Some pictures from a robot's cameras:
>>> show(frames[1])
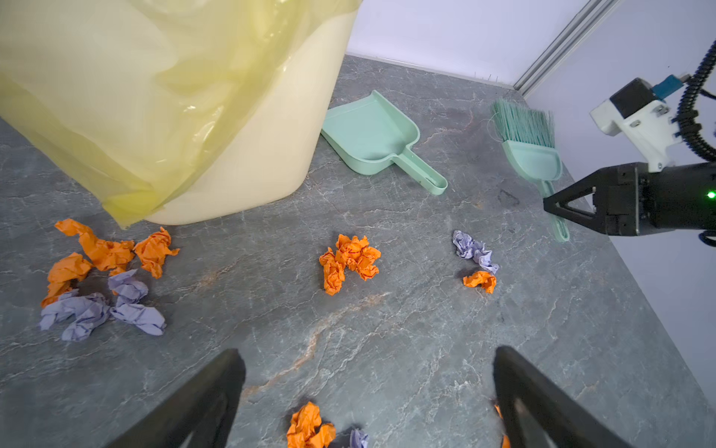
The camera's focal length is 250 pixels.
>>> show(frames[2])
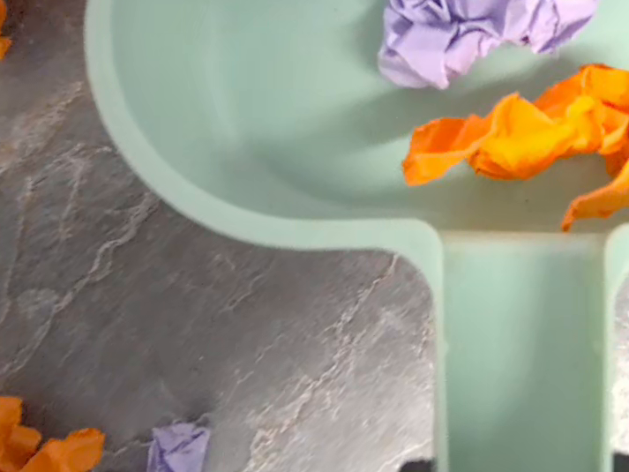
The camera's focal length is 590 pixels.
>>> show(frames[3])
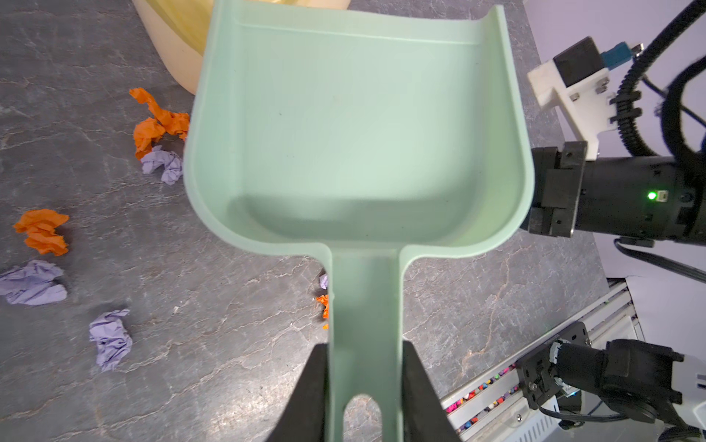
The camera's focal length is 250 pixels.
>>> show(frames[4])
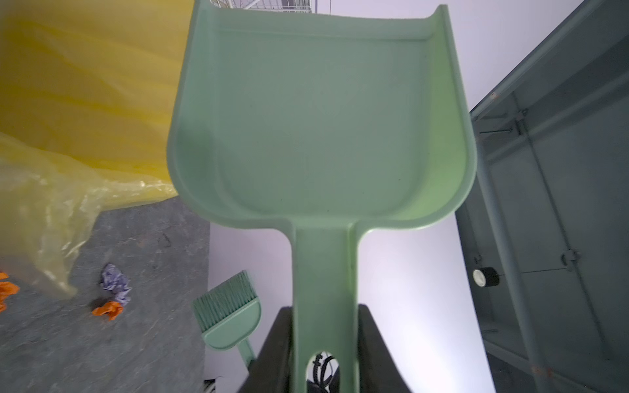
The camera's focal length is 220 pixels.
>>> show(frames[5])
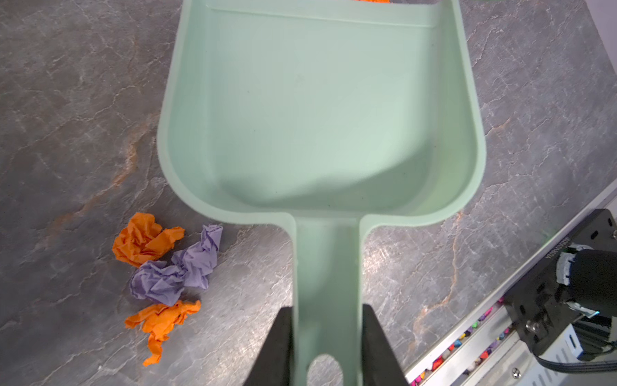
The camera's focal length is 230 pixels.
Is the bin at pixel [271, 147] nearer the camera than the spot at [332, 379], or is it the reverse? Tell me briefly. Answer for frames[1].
Should be the bin at pixel [271, 147].
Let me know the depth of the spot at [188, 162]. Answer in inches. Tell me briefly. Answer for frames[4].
4.0 inches.
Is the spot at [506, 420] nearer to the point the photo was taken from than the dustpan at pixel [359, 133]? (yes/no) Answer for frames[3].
no
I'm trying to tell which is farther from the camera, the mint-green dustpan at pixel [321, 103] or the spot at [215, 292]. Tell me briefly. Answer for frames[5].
The spot at [215, 292] is more distant.
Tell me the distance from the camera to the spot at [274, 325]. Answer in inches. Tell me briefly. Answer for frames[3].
That's 10.7 inches.
